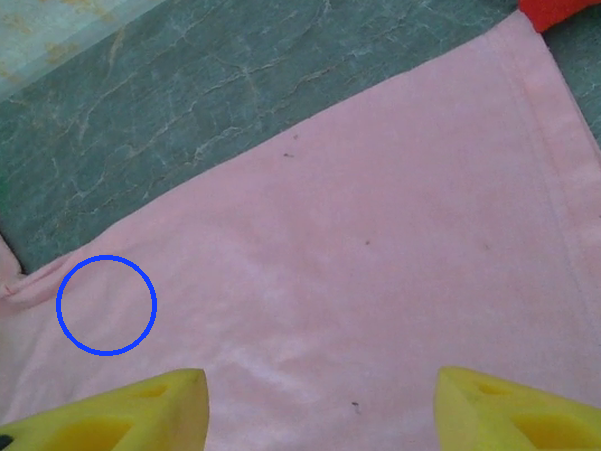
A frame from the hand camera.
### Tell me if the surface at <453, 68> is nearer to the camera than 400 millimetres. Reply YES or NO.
YES

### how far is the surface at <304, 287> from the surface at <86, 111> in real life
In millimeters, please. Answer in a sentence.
The surface at <304, 287> lies at a distance from the surface at <86, 111> of about 265 millimetres.

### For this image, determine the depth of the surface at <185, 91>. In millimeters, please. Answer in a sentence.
The depth of the surface at <185, 91> is 321 millimetres.

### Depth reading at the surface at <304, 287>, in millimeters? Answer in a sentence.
The distance between the lens and the surface at <304, 287> is 237 millimetres.

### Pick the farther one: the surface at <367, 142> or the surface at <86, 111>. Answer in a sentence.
In this photo, of the surface at <367, 142> and the surface at <86, 111>, the more distant one is the surface at <86, 111>.

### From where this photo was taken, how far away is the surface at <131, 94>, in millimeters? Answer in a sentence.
The camera sees the surface at <131, 94> at a depth of 352 millimetres.

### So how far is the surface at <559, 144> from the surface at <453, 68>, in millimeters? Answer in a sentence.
Measured in 3D, the distance from the surface at <559, 144> to the surface at <453, 68> is 67 millimetres.

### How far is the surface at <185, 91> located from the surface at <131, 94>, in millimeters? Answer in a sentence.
The direct distance between the surface at <185, 91> and the surface at <131, 94> works out to 59 millimetres.

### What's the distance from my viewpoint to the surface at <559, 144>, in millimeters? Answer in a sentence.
From the look of it, the surface at <559, 144> is 191 millimetres from the camera.

